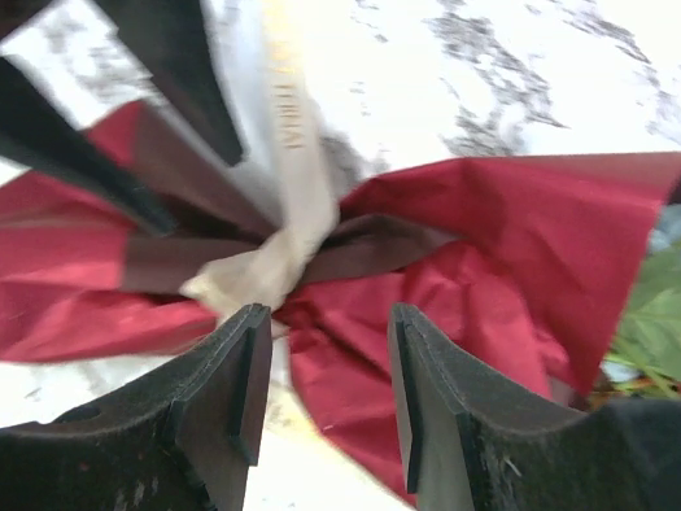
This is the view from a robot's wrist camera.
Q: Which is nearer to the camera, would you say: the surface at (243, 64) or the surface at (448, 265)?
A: the surface at (448, 265)
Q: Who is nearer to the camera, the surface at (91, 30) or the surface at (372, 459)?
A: the surface at (372, 459)
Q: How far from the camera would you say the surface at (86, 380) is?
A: 0.313 metres
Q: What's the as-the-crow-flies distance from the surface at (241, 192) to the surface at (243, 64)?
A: 0.083 metres
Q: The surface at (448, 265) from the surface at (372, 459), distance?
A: 0.098 metres
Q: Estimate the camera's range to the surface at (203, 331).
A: 0.248 metres
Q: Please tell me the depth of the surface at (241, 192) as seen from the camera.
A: 0.271 metres
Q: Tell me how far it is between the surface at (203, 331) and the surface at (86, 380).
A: 0.118 metres
